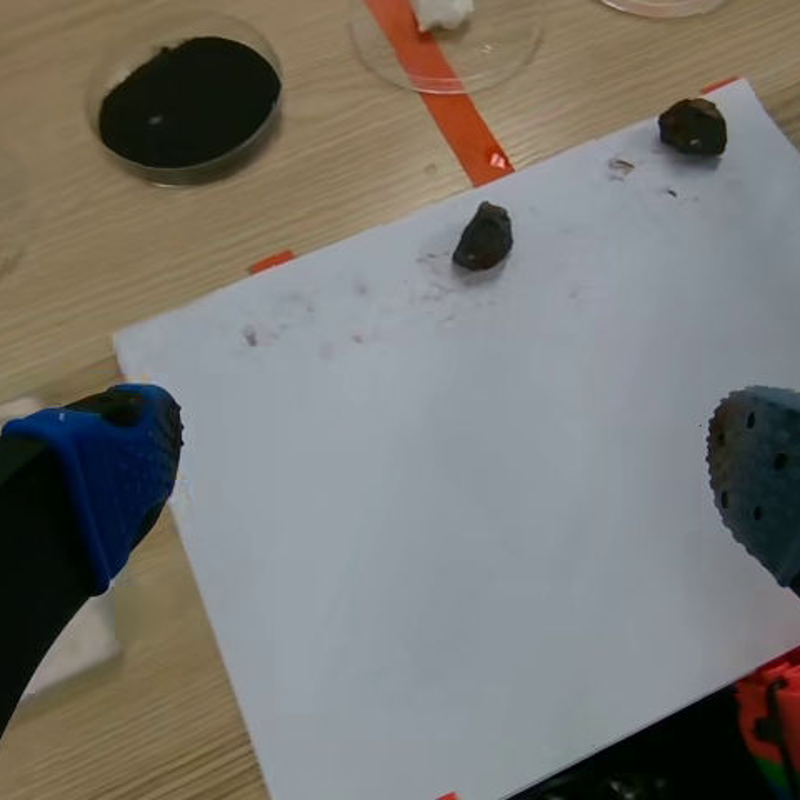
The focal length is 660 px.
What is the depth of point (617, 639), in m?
0.222
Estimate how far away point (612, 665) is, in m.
0.219
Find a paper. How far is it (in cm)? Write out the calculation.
Position in the image: (515, 534)
Opposite edges: (453, 199), (661, 717)
Span in the image = √((661 − 453)² + (717 − 199)²) = 558 px
Actual span ≈ 21.1 cm
Depth = focal length × actual span ÷ span in the image = 660 × 21.1 ÷ 558 = 25.0 cm
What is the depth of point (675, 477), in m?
0.239
